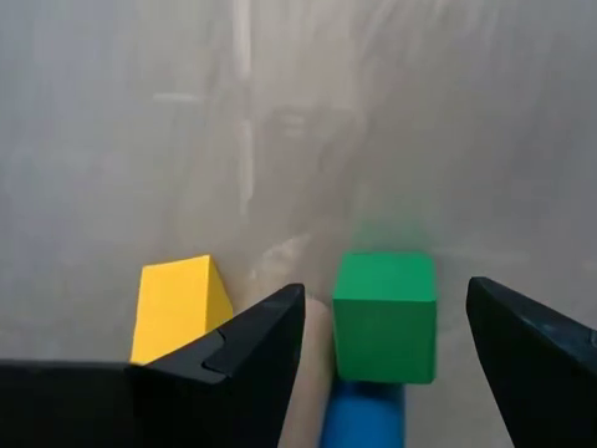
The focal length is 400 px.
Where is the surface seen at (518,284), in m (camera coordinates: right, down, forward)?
(0.079, 0.022, 0.137)

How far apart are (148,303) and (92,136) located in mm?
64

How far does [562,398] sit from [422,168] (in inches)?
3.23

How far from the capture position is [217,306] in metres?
0.156

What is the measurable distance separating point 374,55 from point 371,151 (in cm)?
2.9

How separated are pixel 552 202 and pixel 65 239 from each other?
0.184m

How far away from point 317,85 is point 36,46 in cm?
9.5

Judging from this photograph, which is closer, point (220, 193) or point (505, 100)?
point (505, 100)

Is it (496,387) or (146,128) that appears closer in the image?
(496,387)

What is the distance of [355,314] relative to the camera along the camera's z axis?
4.79 inches

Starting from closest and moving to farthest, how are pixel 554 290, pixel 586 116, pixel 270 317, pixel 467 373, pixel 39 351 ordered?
pixel 270 317
pixel 586 116
pixel 554 290
pixel 467 373
pixel 39 351

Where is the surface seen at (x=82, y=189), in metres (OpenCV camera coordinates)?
(-0.081, -0.013, 0.160)

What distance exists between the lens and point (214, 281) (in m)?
0.158

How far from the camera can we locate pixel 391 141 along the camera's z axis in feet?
0.419

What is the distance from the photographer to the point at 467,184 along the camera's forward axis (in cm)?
12.8

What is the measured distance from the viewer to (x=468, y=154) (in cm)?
12.4

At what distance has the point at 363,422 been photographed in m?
0.128

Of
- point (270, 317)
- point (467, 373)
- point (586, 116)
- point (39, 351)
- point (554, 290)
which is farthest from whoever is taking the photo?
point (39, 351)

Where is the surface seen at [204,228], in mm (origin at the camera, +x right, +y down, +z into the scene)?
(-35, 2, 156)

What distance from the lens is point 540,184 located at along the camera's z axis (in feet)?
0.401

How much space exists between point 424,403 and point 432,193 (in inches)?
3.75

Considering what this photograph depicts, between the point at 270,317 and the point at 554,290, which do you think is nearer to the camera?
the point at 270,317

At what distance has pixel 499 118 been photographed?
118 mm
